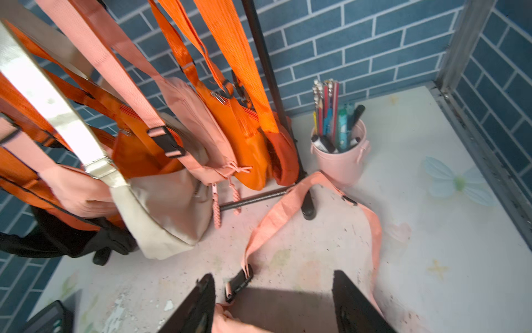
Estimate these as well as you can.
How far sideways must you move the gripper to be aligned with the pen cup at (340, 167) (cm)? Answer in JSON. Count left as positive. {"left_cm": -13.2}
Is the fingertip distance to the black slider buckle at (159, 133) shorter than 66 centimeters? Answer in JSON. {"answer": true}
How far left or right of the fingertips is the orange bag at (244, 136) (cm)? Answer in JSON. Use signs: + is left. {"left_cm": 4.1}
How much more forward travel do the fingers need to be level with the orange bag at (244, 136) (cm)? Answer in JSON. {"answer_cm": 22.7}
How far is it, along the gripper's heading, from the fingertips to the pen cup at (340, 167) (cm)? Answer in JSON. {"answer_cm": 25.4}
